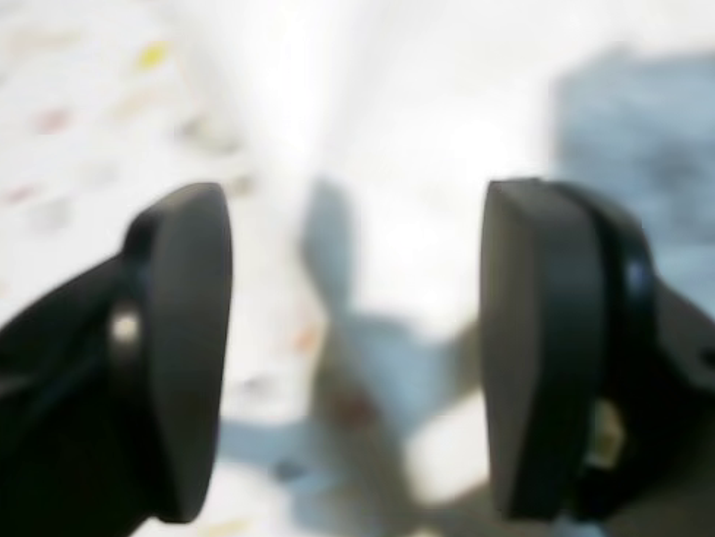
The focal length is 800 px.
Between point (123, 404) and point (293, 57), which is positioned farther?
point (293, 57)

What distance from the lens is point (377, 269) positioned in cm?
16.4

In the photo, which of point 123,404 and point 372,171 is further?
point 372,171

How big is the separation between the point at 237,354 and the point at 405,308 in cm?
4.5

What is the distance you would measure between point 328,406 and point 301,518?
0.027 metres

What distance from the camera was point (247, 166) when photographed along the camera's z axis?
7.21 inches

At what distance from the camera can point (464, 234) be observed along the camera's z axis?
15.3cm

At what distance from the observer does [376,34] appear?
165 millimetres

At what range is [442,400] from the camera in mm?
156

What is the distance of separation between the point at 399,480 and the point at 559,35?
9.2 cm

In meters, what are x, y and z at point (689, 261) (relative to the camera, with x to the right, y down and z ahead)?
(0.054, -0.001, 0.129)

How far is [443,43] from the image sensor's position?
6.17 inches

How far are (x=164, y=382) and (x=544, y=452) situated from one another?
43 mm

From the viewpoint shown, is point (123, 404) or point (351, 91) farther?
point (351, 91)

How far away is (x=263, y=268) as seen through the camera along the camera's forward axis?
181 mm

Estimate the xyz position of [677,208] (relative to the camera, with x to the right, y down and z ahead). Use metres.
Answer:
(0.053, -0.010, 0.130)

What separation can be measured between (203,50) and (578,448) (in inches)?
5.49

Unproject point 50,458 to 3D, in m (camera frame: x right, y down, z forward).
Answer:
(-0.030, 0.019, 0.078)

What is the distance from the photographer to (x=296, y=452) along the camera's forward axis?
6.90 inches

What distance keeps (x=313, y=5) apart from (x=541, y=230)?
10.6 centimetres

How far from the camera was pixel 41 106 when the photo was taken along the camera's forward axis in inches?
8.60
